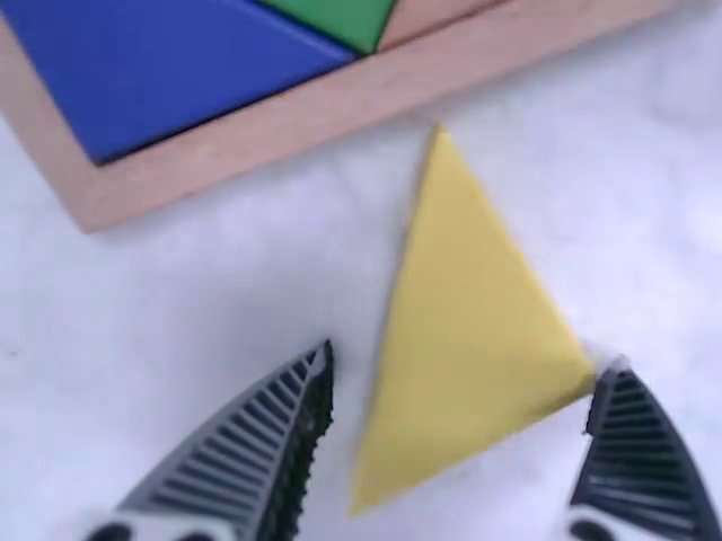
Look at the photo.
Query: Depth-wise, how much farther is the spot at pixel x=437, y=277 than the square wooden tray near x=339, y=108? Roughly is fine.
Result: 2 centimetres
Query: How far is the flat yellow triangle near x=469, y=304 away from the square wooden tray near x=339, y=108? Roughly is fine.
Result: 5 centimetres
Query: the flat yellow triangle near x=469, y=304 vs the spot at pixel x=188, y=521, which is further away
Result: the flat yellow triangle near x=469, y=304
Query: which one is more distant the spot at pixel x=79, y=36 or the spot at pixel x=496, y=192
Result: the spot at pixel x=496, y=192
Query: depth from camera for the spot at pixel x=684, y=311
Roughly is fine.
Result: 11 centimetres
